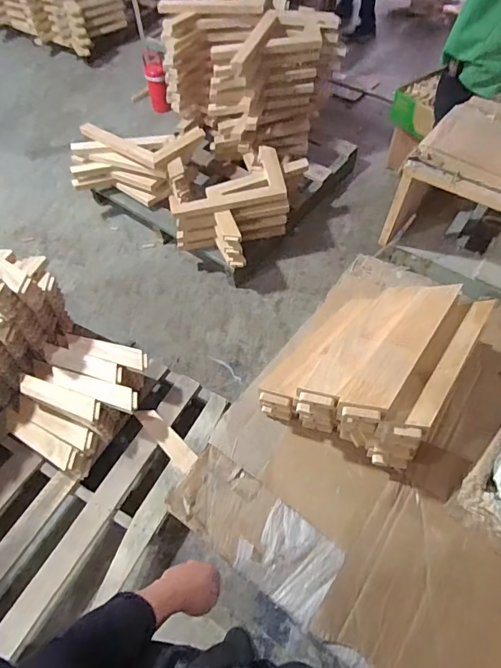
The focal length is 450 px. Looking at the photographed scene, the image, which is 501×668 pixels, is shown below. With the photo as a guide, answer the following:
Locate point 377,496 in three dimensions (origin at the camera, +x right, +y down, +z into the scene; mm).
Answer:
(205, 263, 732)

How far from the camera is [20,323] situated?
1.320m

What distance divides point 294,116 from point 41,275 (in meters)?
1.243

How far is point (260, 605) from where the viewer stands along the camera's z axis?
123.5cm

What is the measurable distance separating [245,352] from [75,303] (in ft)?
2.346

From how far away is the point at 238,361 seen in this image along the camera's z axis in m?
1.669

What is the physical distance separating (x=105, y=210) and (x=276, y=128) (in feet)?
2.741

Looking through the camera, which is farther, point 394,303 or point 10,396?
point 10,396

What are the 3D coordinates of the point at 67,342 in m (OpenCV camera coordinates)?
(-0.592, 0.027, 1.441)

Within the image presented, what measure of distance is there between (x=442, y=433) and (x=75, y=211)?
181.1 cm

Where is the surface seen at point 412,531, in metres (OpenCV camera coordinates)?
(0.252, 0.307, 0.704)

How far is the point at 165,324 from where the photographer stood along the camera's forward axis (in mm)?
1750

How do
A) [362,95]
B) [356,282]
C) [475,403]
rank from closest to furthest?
[475,403]
[356,282]
[362,95]

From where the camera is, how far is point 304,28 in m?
1.683

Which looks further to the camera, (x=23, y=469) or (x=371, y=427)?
(x=23, y=469)

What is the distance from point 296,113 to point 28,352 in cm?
143.1

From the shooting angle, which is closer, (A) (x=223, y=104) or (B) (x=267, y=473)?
(B) (x=267, y=473)

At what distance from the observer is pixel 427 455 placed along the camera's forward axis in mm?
757

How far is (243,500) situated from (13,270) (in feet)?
3.231

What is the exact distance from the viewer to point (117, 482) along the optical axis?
4.433 ft

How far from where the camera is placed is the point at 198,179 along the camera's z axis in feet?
6.757

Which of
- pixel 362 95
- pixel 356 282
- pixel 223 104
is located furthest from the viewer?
pixel 362 95

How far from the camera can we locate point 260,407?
81.9cm
